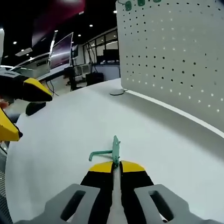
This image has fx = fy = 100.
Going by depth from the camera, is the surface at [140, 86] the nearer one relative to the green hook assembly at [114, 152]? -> No
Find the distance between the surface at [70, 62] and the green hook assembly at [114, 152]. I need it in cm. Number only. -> 60.7
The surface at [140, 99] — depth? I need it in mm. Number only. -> 281
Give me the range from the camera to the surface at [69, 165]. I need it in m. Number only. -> 0.117
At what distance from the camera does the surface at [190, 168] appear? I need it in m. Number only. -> 0.086
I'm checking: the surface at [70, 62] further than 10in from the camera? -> Yes
